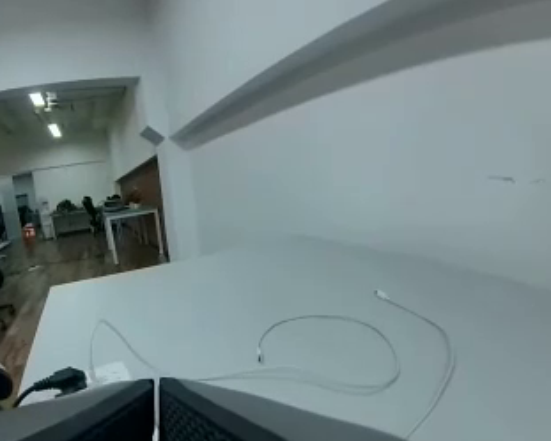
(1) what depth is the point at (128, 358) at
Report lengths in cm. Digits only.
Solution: 33.4
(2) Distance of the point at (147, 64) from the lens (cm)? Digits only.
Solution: 221.4
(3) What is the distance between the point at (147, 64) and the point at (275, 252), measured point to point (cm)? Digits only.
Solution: 238.1
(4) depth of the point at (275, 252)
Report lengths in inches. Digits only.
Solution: 37.7
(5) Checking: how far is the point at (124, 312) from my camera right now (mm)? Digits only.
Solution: 483
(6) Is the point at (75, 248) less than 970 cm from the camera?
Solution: Yes.
